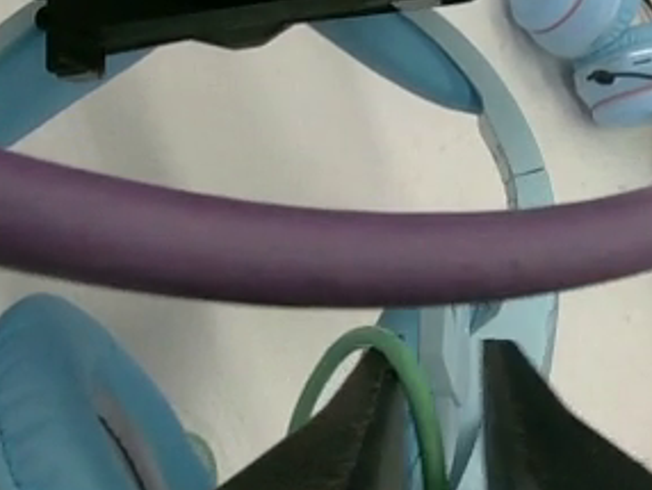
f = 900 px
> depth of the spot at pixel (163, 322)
It's 45.9 cm away.
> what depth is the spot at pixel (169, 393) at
The spot at pixel (169, 393) sits about 45.8 cm away.
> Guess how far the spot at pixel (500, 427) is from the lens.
Maybe 10.2 cm.
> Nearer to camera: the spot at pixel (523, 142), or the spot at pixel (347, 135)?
Looks like the spot at pixel (523, 142).
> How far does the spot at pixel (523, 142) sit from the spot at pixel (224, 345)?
Around 26.9 cm, point to point.
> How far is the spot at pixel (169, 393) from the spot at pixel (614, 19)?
Roughly 31.9 cm.
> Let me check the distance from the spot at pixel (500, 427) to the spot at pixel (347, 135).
Around 41.3 cm.
